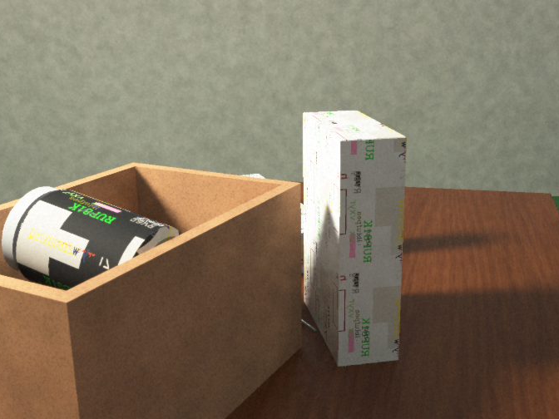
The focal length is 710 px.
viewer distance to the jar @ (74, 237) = 51.6 cm
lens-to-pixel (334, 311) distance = 67.1 cm
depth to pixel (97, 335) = 44.0 cm
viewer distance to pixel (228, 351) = 58.5 cm
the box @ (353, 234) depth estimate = 63.6 cm
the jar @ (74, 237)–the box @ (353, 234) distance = 24.7 cm
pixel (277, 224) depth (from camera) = 63.3 cm
